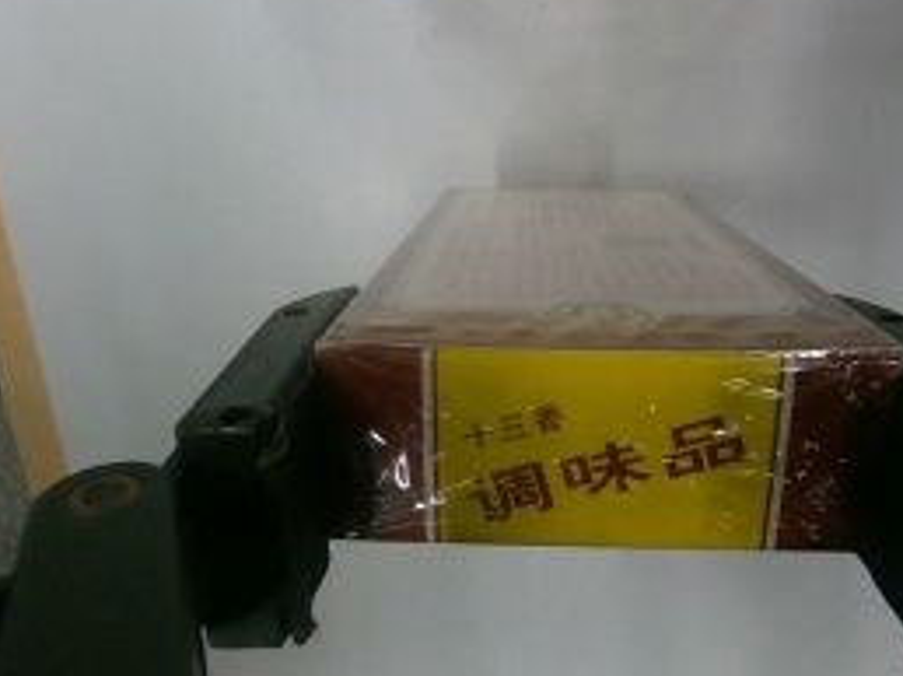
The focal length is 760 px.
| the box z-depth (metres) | 0.065 |
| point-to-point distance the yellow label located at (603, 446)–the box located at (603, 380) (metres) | 0.006 |
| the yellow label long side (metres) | 0.030 |
